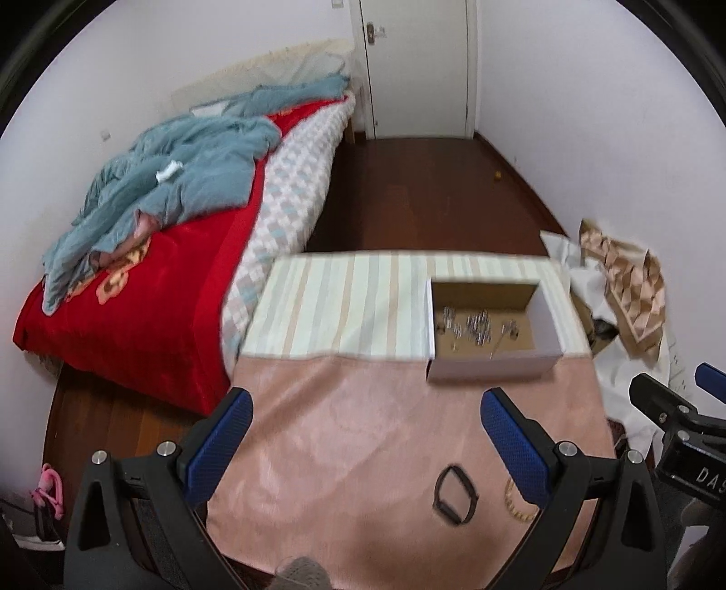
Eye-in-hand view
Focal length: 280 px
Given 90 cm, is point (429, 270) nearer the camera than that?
Yes
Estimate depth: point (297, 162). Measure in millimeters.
769 mm
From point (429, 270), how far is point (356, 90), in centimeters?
192.8 cm
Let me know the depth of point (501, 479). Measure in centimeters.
26.8 cm
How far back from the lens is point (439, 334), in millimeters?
403 mm
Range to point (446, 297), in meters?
0.403 m
